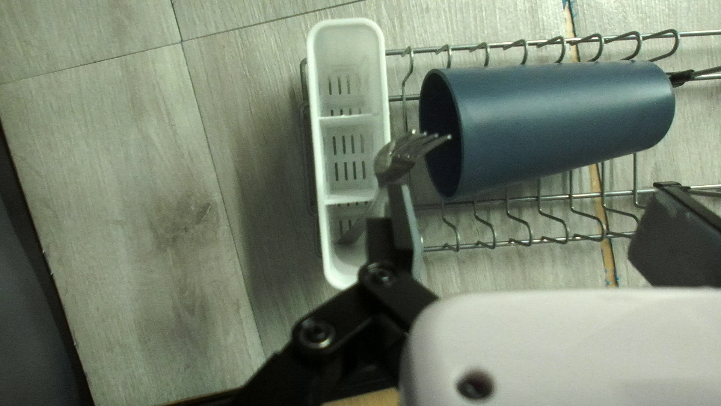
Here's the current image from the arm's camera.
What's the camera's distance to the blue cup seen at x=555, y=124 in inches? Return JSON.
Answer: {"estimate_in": 9.8}
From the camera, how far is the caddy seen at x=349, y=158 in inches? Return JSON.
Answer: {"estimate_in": 12.8}
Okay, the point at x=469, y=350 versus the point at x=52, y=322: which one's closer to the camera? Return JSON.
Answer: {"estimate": "point at x=469, y=350"}
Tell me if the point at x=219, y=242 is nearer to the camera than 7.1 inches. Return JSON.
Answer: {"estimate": false}
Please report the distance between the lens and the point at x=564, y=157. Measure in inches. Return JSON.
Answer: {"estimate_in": 10.4}
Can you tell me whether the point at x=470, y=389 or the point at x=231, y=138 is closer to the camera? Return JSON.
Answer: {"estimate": "point at x=470, y=389"}
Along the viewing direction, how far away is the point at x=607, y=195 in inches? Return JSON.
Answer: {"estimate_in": 13.6}
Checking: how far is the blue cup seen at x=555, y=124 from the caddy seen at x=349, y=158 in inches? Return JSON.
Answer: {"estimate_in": 5.9}
